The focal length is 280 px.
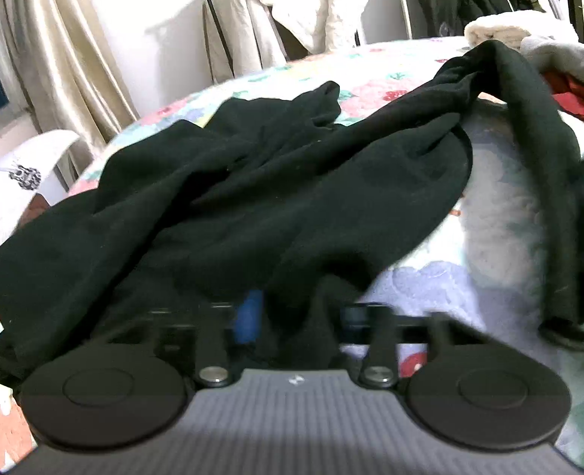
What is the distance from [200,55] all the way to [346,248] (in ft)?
4.458

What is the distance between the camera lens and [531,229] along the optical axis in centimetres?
13.7

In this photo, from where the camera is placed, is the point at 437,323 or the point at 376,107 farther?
the point at 376,107

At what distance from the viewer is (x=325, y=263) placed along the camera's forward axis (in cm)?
14.4

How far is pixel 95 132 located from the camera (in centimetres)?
69.8

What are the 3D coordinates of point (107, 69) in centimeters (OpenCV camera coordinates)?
(-68.5, -61.7, 73.7)

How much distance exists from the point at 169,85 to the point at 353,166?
4.440 feet

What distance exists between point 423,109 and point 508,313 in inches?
6.67

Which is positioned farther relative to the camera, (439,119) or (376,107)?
(376,107)

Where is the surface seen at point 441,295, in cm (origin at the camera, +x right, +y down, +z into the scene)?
(7.9, 3.1, 13.3)

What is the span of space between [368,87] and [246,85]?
303 mm

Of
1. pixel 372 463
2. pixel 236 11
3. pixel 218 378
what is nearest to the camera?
pixel 372 463

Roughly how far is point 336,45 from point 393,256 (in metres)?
0.911

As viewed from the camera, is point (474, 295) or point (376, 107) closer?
point (474, 295)

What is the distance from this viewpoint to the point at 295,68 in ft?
1.895

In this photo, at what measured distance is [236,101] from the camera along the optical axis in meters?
0.369

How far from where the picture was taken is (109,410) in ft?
0.144

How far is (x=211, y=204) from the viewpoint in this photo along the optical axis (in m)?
0.206

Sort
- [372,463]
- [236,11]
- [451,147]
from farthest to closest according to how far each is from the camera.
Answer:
[236,11] > [451,147] > [372,463]

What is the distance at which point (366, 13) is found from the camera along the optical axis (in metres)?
1.017

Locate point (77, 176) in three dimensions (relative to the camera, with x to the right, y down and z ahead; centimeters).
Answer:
(-70.6, -19.7, 71.9)

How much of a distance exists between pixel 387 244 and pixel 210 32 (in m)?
1.161

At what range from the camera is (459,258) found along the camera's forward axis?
14.5 centimetres
